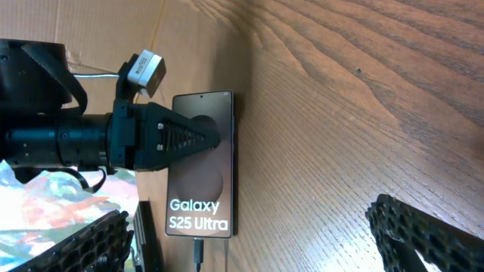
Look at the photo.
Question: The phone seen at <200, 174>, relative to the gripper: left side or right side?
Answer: The lateral correction needed for the phone seen at <200, 174> is to the left.

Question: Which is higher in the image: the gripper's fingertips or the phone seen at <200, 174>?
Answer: In the image, the phone seen at <200, 174> appears higher than the gripper's fingertips.

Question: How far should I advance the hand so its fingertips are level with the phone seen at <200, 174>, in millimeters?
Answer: The gripper's remaining advance to be level with the phone seen at <200, 174> is 153 millimeters.

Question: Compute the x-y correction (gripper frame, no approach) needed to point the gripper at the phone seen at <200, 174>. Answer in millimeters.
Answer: To center the phone seen at <200, 174> on the tool axis, the gripper moves 43 millimeters left and 78 millimeters down.

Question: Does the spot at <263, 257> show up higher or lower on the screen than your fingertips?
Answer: In the camera image, the spot at <263, 257> appears lower than the fingertips.

